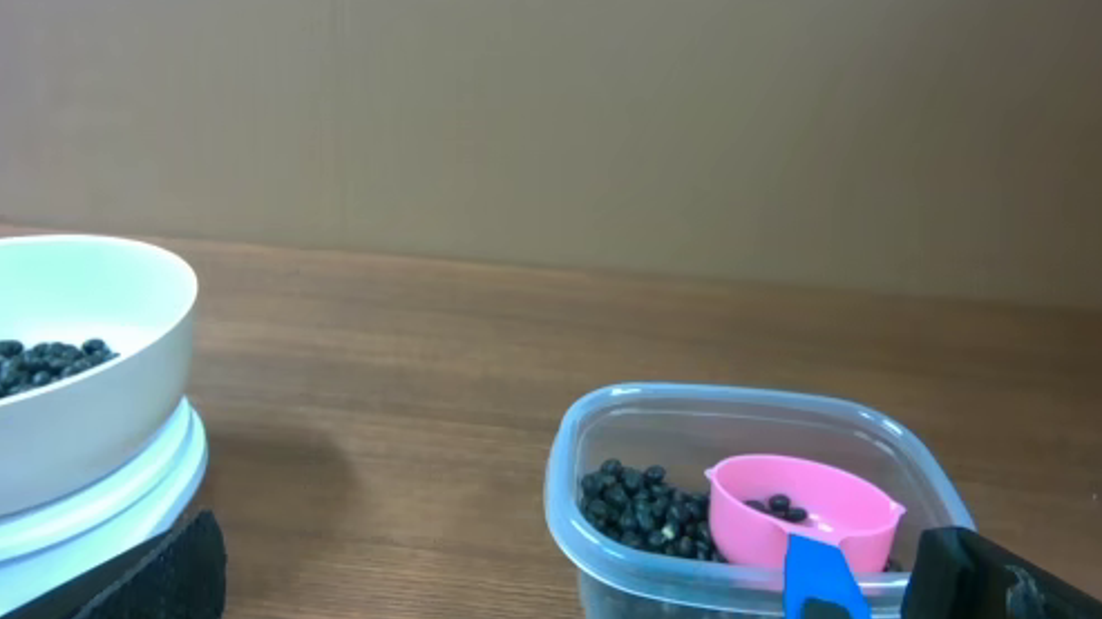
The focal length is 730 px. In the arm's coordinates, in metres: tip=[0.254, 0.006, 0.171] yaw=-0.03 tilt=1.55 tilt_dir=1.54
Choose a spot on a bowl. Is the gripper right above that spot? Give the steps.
Bowl: pixel (72, 396)
Where the gripper would land: below the picture
Error right in the picture: about -0.181 m
Error up in the picture: about 0.149 m
Picture right, in the arm's axes = (cos(yaw), sin(yaw)) = (cos(-0.03), sin(-0.03)) = (1.000, -0.030)
Picture up, in the arm's axes = (-sin(yaw), cos(yaw)) = (0.030, 1.000)
Move = error right * picture right + error up * picture up = -0.181 * (1.000, -0.030) + 0.149 * (0.030, 1.000) = (-0.177, 0.154) m
Target = tip + move = (0.254, 0.006) + (-0.177, 0.154) = (0.077, 0.160) m
Length of the move = sqrt((-0.177)^2 + 0.154^2) = 0.235 m
Lined up (within 0.02 m)? 0.235 >= 0.02, so no
